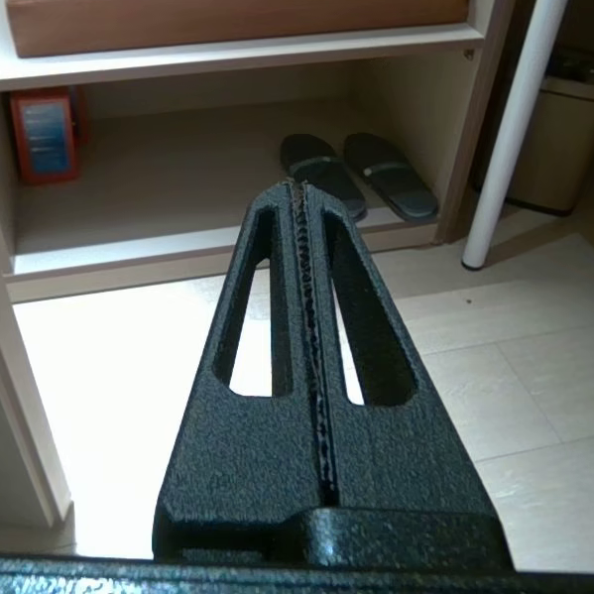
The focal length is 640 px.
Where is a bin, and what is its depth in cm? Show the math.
Position in the image: (584, 76)
Opposite edges: (540, 211), (592, 52)
Size in pixels = sqrt((592 - 540)^2 + (211 - 52)^2) = 167 px
True size: about 33.0 cm
Distance from the camera = focal length * true size / size in pixels = 640 * 33.0 / 167 = 126.5 cm
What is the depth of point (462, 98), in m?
1.087
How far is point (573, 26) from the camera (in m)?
1.697
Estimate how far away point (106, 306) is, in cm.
112.4
